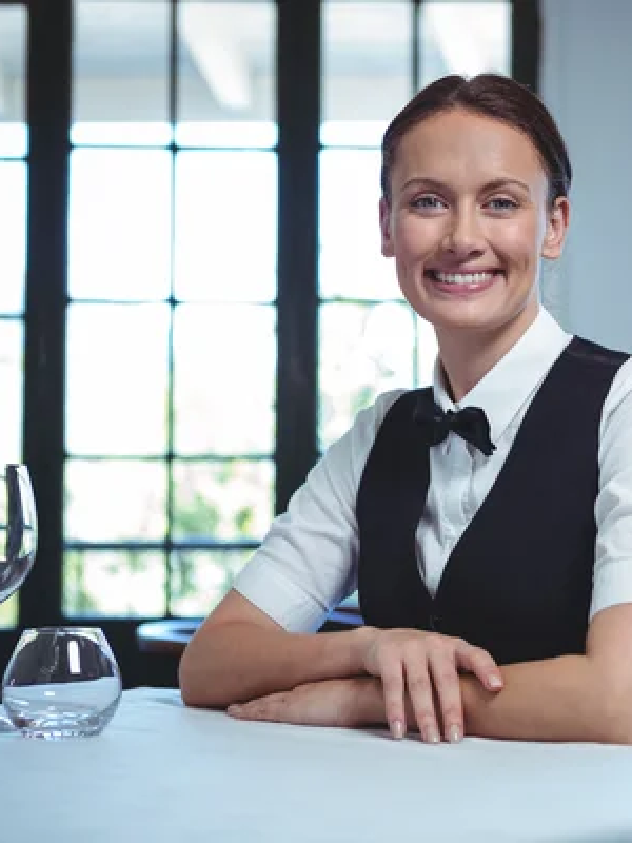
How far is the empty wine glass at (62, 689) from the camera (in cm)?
125.2
